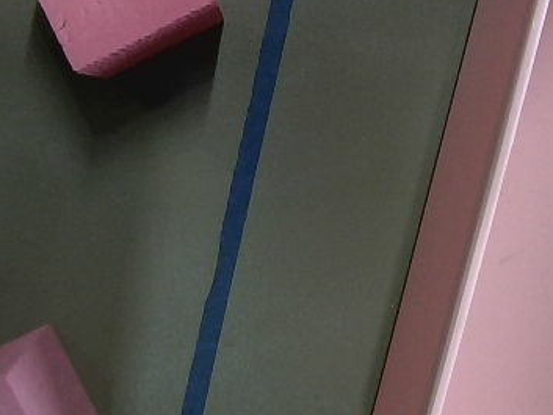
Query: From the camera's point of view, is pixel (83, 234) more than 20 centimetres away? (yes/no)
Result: Yes.
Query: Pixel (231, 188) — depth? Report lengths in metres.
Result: Close to 0.335 metres.
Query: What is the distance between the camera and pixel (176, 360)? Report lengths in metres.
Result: About 0.347 metres from the camera.
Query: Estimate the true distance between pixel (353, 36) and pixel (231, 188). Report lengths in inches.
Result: That's roughly 3.5 inches.
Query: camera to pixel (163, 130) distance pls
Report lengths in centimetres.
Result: Close to 33.0 centimetres.
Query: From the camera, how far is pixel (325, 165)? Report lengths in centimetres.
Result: About 33.4 centimetres from the camera.
